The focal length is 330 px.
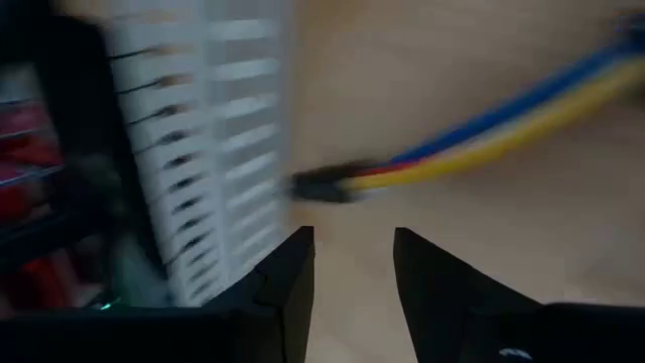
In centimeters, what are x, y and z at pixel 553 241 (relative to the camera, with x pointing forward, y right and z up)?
(9.8, 6.9, -1.8)

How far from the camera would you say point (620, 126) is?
78 millimetres

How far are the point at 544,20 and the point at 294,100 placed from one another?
0.091 m

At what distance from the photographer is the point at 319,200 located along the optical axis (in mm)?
140

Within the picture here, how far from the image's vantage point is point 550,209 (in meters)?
0.095

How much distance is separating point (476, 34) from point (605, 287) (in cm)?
8.1

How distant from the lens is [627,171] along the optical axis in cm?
8.1

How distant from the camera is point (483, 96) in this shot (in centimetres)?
9.4

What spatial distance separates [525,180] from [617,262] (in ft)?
0.104

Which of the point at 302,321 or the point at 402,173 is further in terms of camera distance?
the point at 402,173

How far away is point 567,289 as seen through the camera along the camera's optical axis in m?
0.101

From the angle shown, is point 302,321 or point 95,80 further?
point 95,80

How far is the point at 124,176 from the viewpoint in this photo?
0.202 metres

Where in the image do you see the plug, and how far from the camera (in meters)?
[325, 187], 0.134 meters

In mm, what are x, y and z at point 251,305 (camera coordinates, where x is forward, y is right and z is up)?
(59, -13, -22)

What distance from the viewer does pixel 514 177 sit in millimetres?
98

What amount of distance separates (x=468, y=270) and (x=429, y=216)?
0.164 feet

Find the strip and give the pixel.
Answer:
[203, 151]
